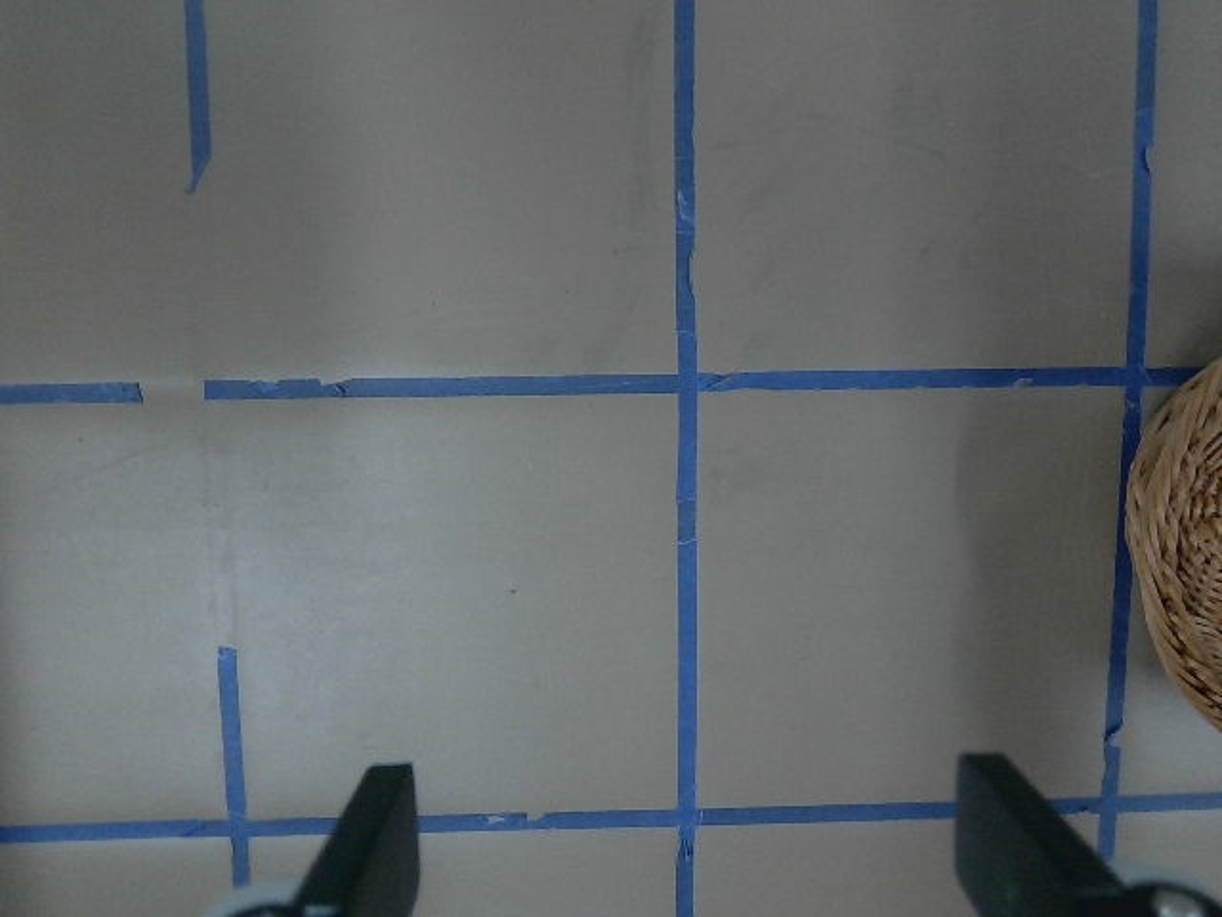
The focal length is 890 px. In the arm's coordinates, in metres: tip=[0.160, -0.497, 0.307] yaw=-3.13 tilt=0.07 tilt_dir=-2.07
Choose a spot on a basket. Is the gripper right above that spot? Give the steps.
Basket: at (1173, 511)
Spot straight below the gripper: (624, 543)
Error right in the picture ≈ 0.248 m
Error up in the picture ≈ 0.018 m
Picture right, in the arm's axes = (cos(yaw), sin(yaw)) = (cos(-3.13), sin(-3.13)) = (-1.000, -0.012)
Picture up, in the arm's axes = (-sin(yaw), cos(yaw)) = (0.012, -1.000)
Move = error right × picture right + error up × picture up = 0.248 × (-1.000, -0.012) + 0.018 × (0.012, -1.000) = (-0.248, -0.021) m
New position = tip + move = (0.160, -0.497) + (-0.248, -0.021) = (-0.088, -0.518) m
Length of the move = √((-0.248)² + (-0.021)²) = 0.249 m
Lined up (within 0.02 m)? 0.249 ≥ 0.02, so no
